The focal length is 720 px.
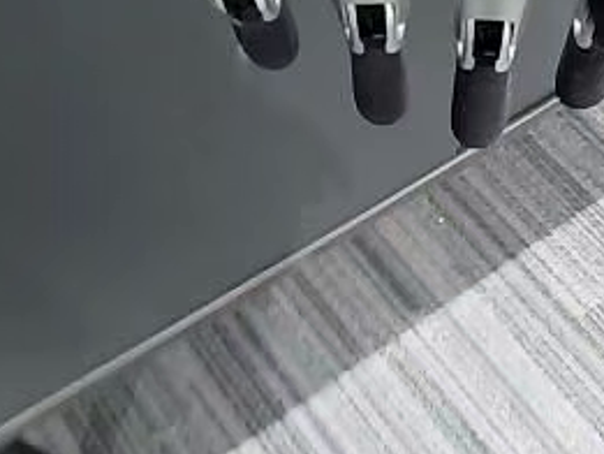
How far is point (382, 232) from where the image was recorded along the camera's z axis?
76.8 centimetres

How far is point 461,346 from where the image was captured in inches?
27.42

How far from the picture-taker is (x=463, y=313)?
28.04 inches

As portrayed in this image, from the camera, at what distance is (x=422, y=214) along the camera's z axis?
0.774m

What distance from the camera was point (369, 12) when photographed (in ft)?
0.507

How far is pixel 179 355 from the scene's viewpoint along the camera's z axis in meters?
0.728

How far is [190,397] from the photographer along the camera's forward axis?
0.707m

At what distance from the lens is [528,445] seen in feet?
2.103

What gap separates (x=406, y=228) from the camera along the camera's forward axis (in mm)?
768
